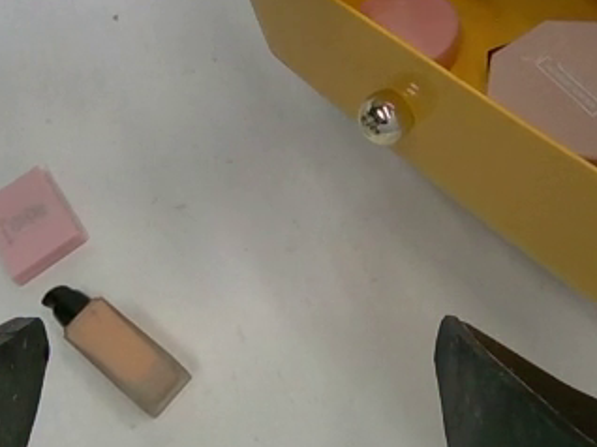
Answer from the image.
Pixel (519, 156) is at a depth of 10.4 inches.
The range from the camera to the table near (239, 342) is 16.5 inches.
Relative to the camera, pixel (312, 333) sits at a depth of 16.3 inches.
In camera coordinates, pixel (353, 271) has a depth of 16.9 inches.
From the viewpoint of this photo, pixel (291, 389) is 15.7 inches away.
